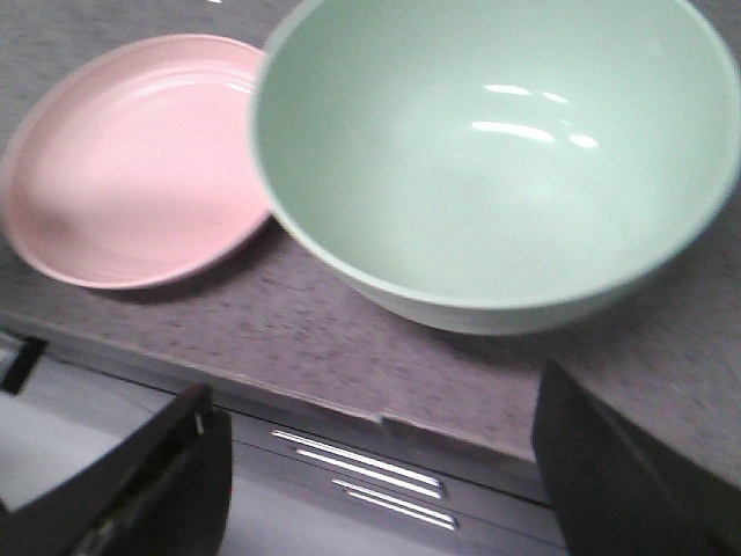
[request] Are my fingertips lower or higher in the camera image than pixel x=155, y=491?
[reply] Higher.
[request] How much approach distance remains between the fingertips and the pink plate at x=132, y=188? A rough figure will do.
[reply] About 0.27 m.
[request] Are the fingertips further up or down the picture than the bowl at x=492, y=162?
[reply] Down.
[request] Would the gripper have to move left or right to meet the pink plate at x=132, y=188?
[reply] Left.
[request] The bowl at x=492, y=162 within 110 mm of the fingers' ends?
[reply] No.
